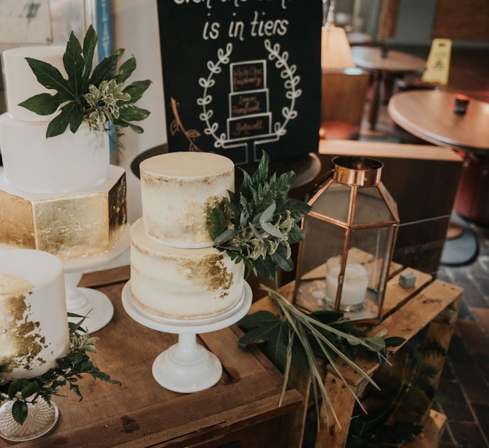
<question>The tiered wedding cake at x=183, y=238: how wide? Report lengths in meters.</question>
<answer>About 0.18 m.</answer>
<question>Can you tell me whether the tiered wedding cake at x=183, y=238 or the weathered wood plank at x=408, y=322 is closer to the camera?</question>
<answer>The tiered wedding cake sits closer.</answer>
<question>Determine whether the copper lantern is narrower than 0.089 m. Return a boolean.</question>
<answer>False</answer>
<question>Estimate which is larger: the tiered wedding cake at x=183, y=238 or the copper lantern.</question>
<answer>the copper lantern</answer>
